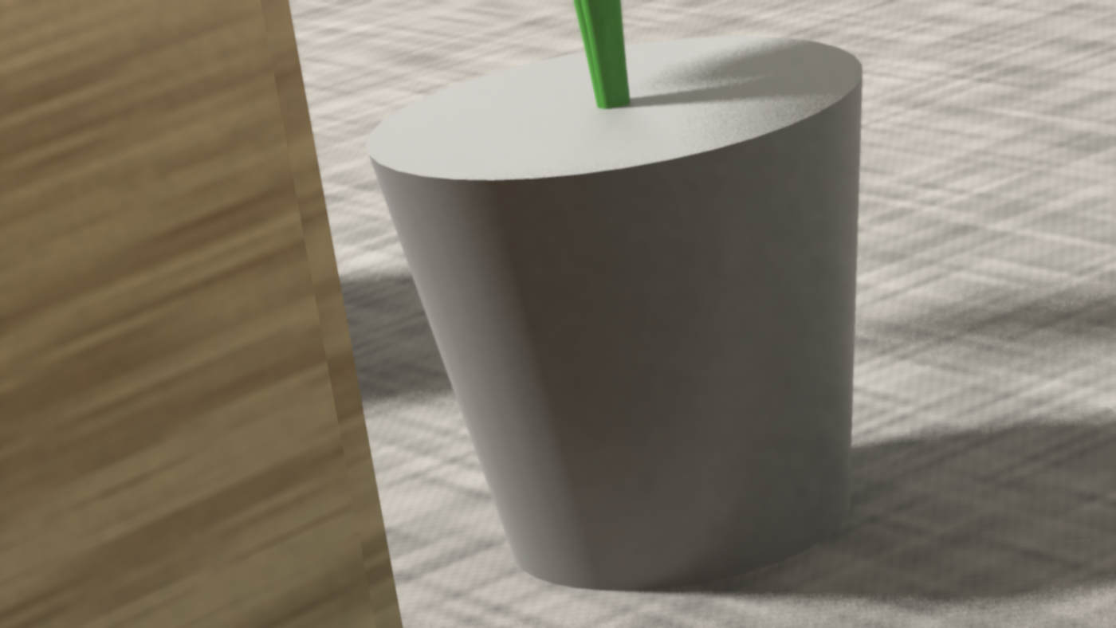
How far is it from the surface at <1094, 614> over to the surface at <251, 74>?
213 millimetres
i need the depth for the surface at <741, 404>
634 millimetres
distance camera the surface at <1094, 614>
607 millimetres
How much distance separates the camera from the surface at <769, 345>?
633 millimetres
What's the camera depth reading for the surface at <301, 63>?
1046 millimetres
Can you tell how far the surface at <591, 9> is from the camera?
643 millimetres
Order the surface at <251, 74> and the surface at <400, 267> by distance to the camera: which is closest?
The surface at <251, 74>
